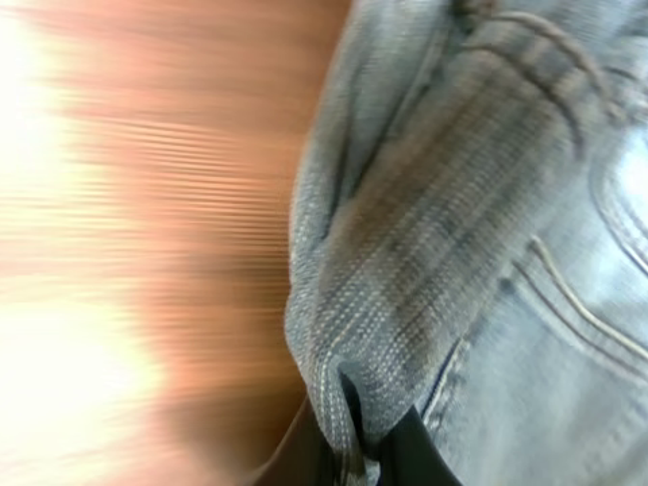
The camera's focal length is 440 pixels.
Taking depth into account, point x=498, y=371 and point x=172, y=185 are 15.0 cm apart.
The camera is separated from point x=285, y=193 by 15.1 cm.
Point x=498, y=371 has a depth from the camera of 18.4 cm.
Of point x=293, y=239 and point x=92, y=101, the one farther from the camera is point x=293, y=239.
